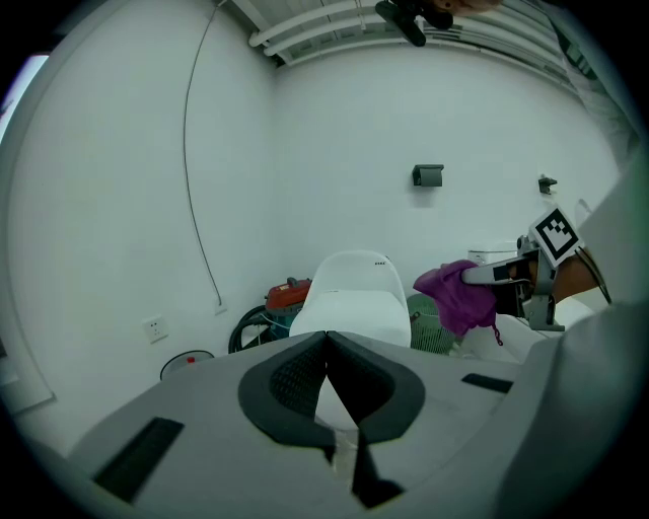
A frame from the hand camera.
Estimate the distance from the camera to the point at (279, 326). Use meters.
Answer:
0.803 m
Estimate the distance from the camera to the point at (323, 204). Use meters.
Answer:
1.062 m
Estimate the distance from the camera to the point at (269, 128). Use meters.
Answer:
1.042 m
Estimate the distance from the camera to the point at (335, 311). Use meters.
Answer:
0.503 m
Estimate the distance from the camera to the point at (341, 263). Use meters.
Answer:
0.753 m
